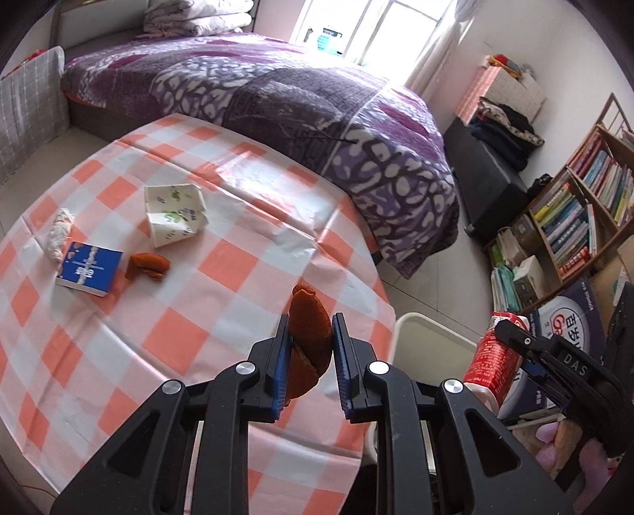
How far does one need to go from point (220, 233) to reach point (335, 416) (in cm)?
26.0

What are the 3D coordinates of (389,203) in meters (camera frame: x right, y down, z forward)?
(0.154, -0.117, 0.463)

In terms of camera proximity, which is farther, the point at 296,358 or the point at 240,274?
the point at 240,274

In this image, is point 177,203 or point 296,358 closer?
point 296,358

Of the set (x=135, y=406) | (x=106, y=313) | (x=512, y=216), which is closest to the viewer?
(x=135, y=406)

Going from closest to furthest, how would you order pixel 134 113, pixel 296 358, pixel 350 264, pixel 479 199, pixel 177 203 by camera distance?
1. pixel 296 358
2. pixel 177 203
3. pixel 350 264
4. pixel 134 113
5. pixel 479 199

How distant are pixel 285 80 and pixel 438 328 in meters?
0.635

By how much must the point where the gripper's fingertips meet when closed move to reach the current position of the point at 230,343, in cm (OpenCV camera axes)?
(-8.4, 4.9, 10.2)

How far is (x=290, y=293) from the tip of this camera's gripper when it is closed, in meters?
0.155

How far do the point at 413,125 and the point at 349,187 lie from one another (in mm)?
370

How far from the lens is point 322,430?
0.681 feet

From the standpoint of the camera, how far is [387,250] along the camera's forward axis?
489 millimetres

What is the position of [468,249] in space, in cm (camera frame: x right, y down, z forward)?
(75.5, -6.3, 101.0)

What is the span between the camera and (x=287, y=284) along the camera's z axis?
28.8 centimetres

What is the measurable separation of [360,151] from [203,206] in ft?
1.049

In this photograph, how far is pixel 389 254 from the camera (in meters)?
0.488

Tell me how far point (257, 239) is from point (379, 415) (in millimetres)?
276

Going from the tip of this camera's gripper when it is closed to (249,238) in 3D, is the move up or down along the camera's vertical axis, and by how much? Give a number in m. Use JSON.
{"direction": "up", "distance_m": 0.066}

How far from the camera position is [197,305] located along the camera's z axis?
24.2cm

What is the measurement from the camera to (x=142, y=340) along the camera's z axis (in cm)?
19.8

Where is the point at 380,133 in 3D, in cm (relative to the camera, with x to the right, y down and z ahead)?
(14.3, -27.2, 45.0)

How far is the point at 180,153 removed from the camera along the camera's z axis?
0.346 metres

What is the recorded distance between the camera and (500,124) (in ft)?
3.467

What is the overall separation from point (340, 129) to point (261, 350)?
1.512 ft

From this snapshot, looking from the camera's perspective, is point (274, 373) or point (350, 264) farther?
point (350, 264)

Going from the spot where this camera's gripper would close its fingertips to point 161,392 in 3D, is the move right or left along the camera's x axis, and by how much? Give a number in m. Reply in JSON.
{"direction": "left", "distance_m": 0.047}

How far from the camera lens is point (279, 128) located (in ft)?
1.451
